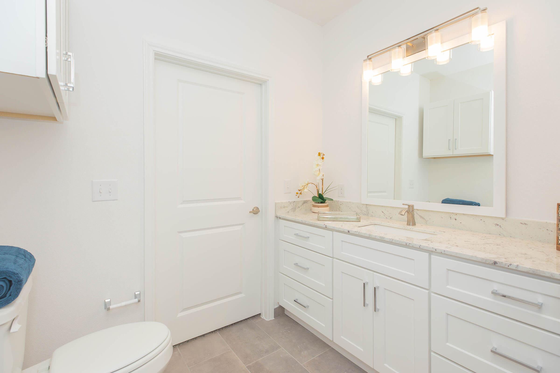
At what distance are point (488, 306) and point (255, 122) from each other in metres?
1.81

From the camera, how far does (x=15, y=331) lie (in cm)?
79

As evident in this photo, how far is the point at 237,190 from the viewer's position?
6.63 feet

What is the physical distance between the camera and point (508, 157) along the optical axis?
1367 mm

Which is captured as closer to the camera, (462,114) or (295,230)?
(462,114)

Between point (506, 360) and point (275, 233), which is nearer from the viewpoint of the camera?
point (506, 360)

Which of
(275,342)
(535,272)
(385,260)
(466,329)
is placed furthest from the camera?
(275,342)

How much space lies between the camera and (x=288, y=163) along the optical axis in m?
2.22

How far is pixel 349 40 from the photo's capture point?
7.21ft

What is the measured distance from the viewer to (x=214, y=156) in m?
1.90

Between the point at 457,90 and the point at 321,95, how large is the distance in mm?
1197

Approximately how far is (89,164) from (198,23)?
3.82 feet

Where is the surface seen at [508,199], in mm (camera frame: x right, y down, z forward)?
(1227, 71, 1370)

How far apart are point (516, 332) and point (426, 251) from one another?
39 cm

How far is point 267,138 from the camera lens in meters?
2.07

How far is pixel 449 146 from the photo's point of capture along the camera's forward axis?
1569mm

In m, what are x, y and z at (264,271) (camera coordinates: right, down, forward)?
(-0.13, 0.71, 2.12)

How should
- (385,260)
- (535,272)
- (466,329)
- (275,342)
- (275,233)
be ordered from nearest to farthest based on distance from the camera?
(535,272) < (466,329) < (385,260) < (275,342) < (275,233)

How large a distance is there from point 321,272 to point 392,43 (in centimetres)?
175

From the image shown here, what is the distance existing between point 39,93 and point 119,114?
637mm

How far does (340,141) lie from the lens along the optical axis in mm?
2289

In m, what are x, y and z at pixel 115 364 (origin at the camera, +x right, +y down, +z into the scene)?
(-0.61, 0.66, 0.95)

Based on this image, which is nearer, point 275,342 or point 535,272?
point 535,272
